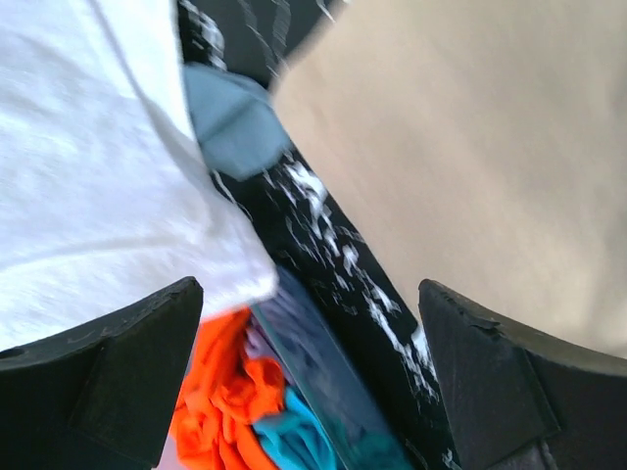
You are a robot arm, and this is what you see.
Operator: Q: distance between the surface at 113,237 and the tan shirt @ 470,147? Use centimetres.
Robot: 21.1 cm
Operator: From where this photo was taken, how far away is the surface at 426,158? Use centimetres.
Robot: 21.9 cm from the camera.
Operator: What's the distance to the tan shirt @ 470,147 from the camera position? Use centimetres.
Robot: I'd estimate 20.1 cm.
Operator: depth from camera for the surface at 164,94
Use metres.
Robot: 0.319 m or so.
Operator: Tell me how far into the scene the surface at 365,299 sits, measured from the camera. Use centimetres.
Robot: About 28.9 cm.
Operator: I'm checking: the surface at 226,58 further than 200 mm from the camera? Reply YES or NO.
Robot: YES
